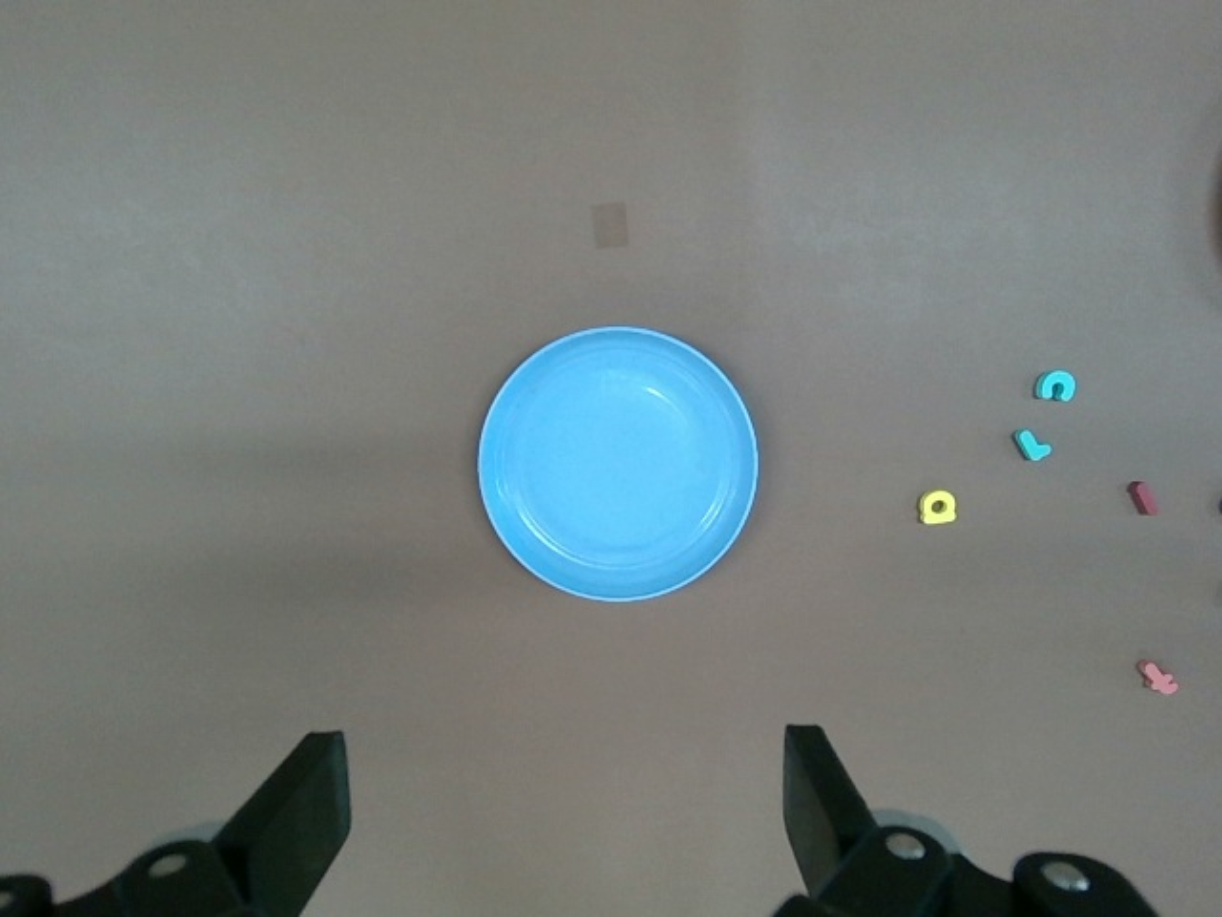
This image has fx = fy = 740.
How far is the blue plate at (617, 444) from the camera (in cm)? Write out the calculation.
True size ≈ 19.7 cm
Edges: (480, 464), (757, 464)
Size in pixels = 757 - 480 = 277 px
Distance = focal length · true size / size in pixels = 740 · 19.7 / 277 = 52.6 cm
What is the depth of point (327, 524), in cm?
55.3
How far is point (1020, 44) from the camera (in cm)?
50.0
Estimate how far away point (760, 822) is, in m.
0.601
